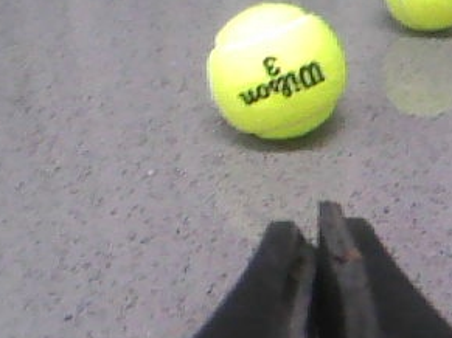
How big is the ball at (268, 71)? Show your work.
True size ≈ 6.7 cm
Endpoints: (207, 71), (345, 71)
Apparent size = 345 - 207 = 138 px
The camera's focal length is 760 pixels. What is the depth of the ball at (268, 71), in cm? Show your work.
Distance from the camera = focal length * true size / apparent size = 760 * 6.7 / 138 = 36.9 cm
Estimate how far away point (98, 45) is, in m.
0.52
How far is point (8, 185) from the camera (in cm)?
35.0
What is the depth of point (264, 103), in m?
0.35
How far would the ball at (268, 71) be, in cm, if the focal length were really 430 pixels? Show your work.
Distance from the camera = focal length * true size / apparent size = 430 * 6.7 / 138 = 20.9 cm
